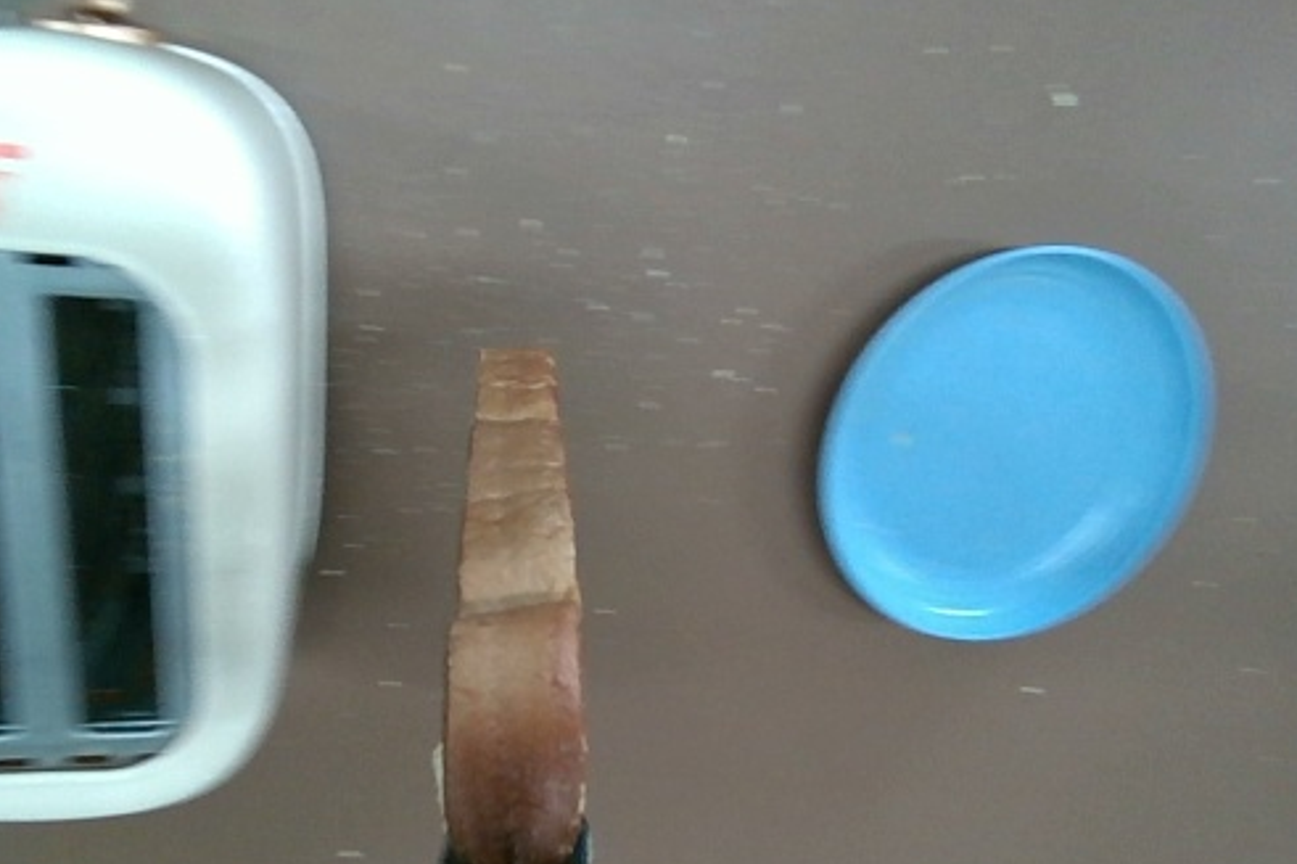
Input: How far back from the lens is the blue plate, in inches?
Output: About 19.7 in
Input: the blue plate, width
(Unit: inches)
Output: About 7.8 in
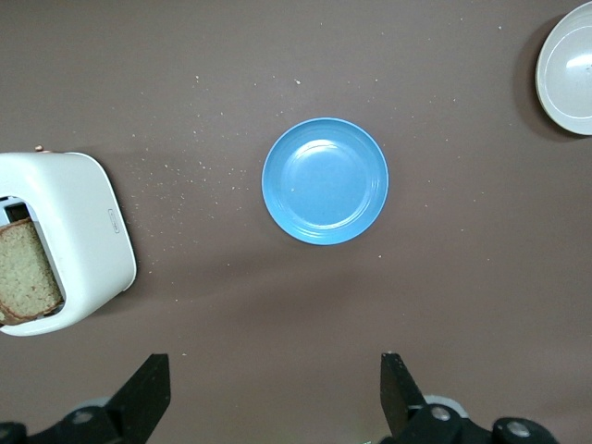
Input: How far back from the lens is the slice, in inches?
Output: About 16.0 in
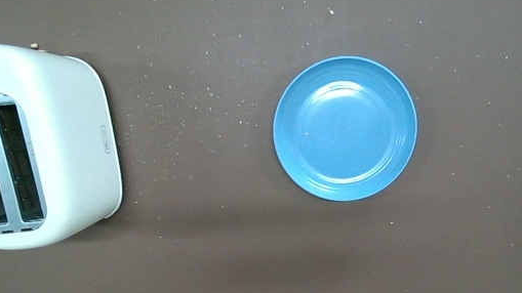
Input: How far back from the lens is the white toaster, in inches?
Output: About 16.6 in
